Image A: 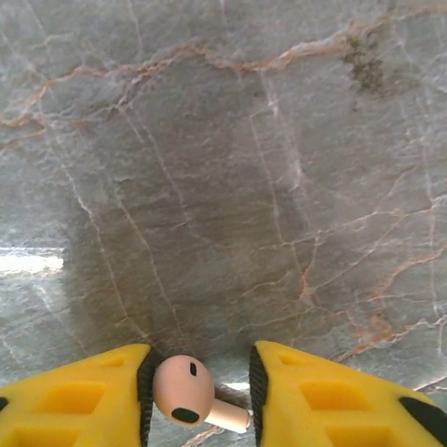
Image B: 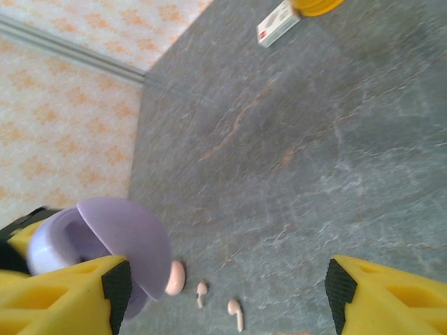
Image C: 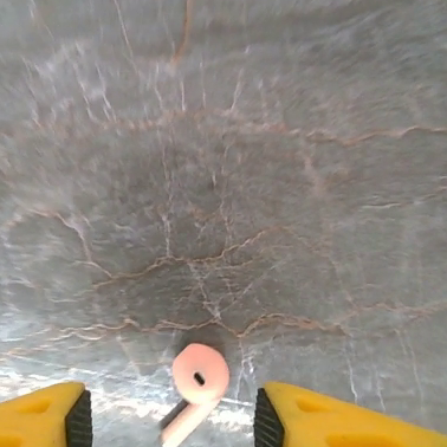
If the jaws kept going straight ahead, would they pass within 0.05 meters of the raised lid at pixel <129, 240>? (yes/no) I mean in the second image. Yes.
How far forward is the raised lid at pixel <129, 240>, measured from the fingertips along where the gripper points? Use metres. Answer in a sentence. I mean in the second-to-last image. The gripper's remaining advance to be level with the raised lid at pixel <129, 240> is 0.01 meters.
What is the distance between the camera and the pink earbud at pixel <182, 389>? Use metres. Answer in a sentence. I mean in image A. The scene depth at the pink earbud at pixel <182, 389> is 0.08 meters.
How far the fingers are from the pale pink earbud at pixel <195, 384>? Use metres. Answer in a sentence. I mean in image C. Distance from the claw tips to the pale pink earbud at pixel <195, 384> is estimated at 0.03 meters.
